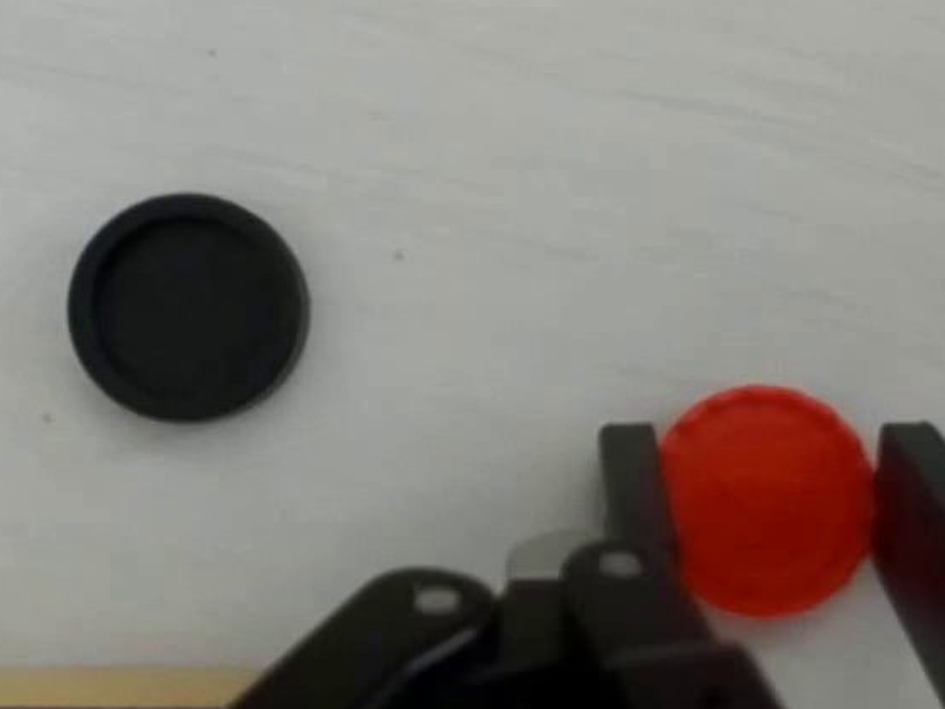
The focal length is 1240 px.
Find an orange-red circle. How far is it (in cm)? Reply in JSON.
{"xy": [767, 511], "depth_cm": 16.7}
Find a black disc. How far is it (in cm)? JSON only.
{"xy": [187, 309], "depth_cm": 17.1}
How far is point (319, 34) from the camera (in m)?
0.179
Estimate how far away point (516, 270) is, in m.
0.178
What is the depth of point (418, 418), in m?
0.176
